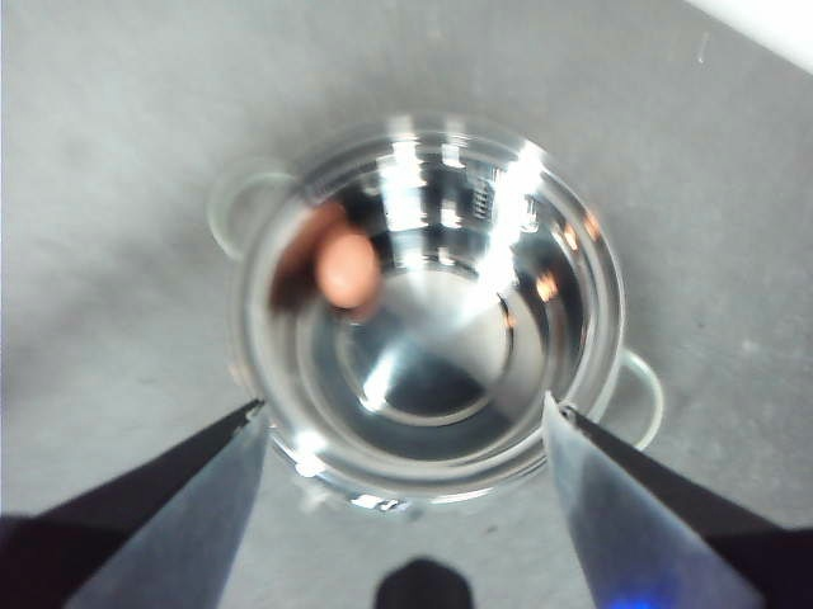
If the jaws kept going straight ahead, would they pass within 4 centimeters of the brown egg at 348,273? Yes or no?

No

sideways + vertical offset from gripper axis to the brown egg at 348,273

Left: 4.6 centimeters, down: 5.0 centimeters

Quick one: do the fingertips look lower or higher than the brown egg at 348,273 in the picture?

Lower

